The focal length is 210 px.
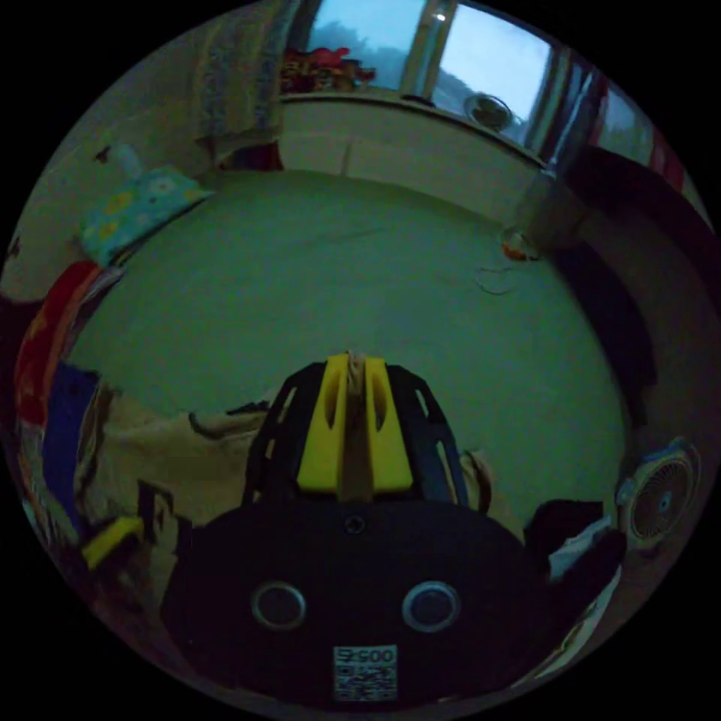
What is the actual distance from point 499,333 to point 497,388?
17.0cm

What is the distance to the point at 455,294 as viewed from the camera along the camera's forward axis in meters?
0.52

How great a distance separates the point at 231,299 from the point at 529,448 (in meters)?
0.70

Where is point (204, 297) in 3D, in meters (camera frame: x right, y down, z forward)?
(-0.371, -0.163, 0.396)

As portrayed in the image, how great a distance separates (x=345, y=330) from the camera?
401mm

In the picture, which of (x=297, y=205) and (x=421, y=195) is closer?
(x=297, y=205)

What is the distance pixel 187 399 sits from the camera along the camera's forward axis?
28.5 centimetres

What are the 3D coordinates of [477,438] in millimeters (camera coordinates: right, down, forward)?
(201, 127, 328)

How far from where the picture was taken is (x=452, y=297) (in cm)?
50.9

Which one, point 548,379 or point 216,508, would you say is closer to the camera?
point 216,508

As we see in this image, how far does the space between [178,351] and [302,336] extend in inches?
10.27

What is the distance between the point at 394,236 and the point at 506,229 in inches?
38.72

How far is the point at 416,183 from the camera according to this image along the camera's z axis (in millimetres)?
1005

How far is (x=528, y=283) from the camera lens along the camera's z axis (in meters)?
0.66

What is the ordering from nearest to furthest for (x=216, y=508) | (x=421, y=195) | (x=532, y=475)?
(x=216, y=508) → (x=532, y=475) → (x=421, y=195)

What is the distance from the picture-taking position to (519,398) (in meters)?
0.38

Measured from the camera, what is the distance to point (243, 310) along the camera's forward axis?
39.1cm

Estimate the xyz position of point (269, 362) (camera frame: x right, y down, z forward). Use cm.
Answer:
(-16.1, -0.8, 34.4)

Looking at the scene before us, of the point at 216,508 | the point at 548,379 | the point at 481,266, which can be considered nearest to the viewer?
the point at 216,508

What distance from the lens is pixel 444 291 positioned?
1.700ft

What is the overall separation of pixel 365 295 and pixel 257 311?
0.779 feet

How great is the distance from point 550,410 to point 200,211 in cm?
147.5

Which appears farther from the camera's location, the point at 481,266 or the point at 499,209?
the point at 499,209
